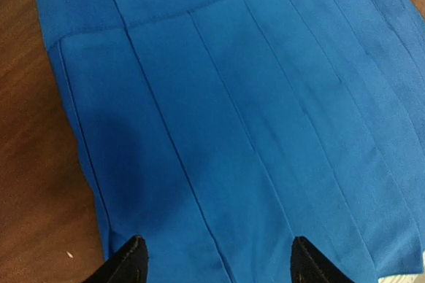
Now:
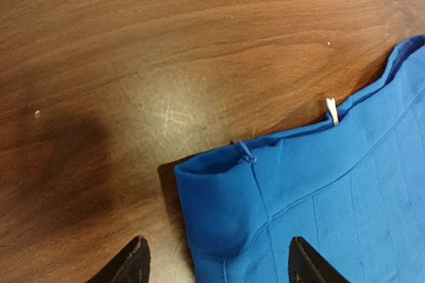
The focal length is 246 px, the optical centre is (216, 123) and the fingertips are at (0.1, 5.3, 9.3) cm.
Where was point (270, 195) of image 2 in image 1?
[128, 6]
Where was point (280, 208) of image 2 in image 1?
[142, 17]
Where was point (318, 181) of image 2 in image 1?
out of view
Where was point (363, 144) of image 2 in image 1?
out of view
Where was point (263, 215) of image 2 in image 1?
[118, 20]
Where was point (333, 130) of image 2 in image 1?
out of view
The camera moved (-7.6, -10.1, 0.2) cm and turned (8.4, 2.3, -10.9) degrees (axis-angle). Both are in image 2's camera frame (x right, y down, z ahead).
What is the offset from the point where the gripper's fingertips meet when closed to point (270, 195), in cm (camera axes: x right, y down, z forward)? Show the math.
Same point in image 1: (128, 6)
Lens distortion: too large to triangulate
Depth ≈ 13.9 cm
Right of the camera ≈ 3.2 cm
Down from the camera ≈ 4.3 cm
From the fingertips = (right, down, depth) - fingertips = (3.2, 4.3, 13.9) - (0.1, 5.3, 9.3) = (3.1, -1.0, 4.6) cm
Would closing now pinch that exact spot? no
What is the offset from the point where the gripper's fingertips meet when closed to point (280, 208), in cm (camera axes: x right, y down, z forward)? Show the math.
Same point in image 1: (142, 17)
Lens distortion: too large to triangulate
Depth ≈ 14.2 cm
Right of the camera ≈ 3.9 cm
Down from the camera ≈ 5.2 cm
From the fingertips = (right, down, depth) - fingertips = (3.9, 5.2, 14.2) - (0.1, 5.3, 9.3) = (3.8, -0.1, 4.9) cm
Would closing now pinch that exact spot? no
